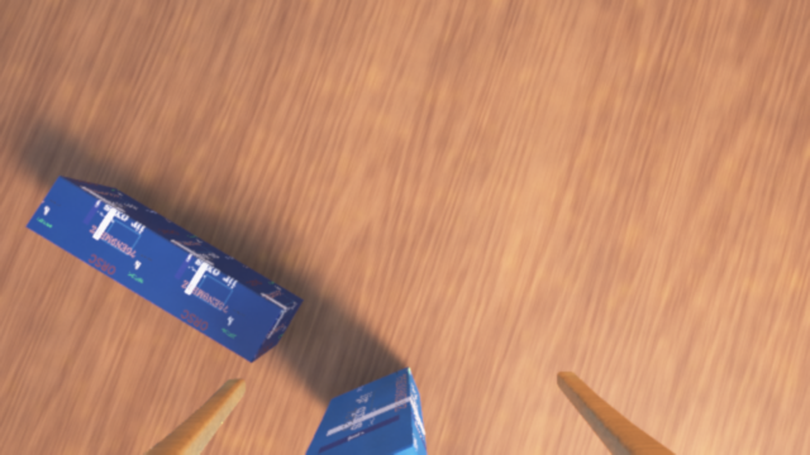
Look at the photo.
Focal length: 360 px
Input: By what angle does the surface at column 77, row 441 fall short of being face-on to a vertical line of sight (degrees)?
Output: 0
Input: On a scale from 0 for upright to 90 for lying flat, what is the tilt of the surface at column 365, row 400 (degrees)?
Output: 0
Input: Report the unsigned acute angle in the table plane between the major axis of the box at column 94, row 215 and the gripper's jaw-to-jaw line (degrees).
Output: 31
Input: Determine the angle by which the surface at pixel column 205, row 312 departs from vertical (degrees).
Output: 90
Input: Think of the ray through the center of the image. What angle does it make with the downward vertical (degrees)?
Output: 4
